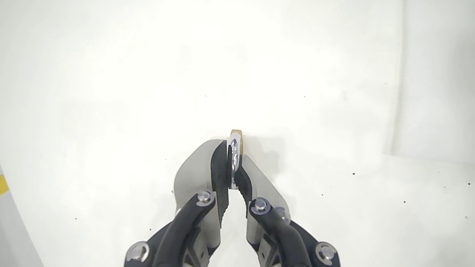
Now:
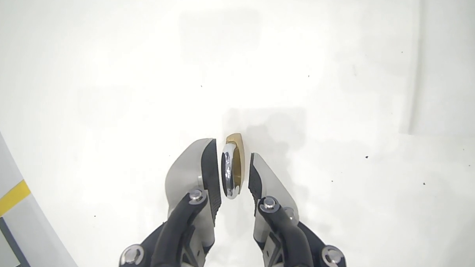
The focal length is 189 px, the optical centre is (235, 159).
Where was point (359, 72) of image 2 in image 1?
[348, 98]
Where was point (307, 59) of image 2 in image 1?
[303, 83]
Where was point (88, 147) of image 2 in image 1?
[81, 145]
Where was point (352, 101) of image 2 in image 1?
[341, 123]
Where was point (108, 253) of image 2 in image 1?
[85, 261]
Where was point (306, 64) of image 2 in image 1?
[302, 87]
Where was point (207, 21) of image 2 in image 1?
[216, 40]
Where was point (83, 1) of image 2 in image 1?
[98, 6]
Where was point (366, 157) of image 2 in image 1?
[353, 173]
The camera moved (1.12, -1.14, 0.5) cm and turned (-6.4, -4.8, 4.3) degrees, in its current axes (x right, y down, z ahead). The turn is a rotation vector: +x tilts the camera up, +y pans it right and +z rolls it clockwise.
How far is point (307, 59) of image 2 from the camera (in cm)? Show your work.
Match in image 1: (303, 83)
Lens distortion: small
Corrected for the turn = (303, 83) rotated by (6.4, 4.8, -4.3) degrees = (319, 48)
Disparity in x = 319 - 307 = 12 px
Pixels from centre = 319 - 235 = 84 px
Depth = (focal length * move right - pixels from centre * move ahead) / disparity = (189 * 1.12 - 84 * 0.5) / 12 = (211.68 - 42) / 12 = 169.68 / 12 = 14.1 cm
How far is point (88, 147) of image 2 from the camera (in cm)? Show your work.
Match in image 1: (81, 145)
Lens distortion: too large to triangulate
Depth by eye ≈ 19.4 cm
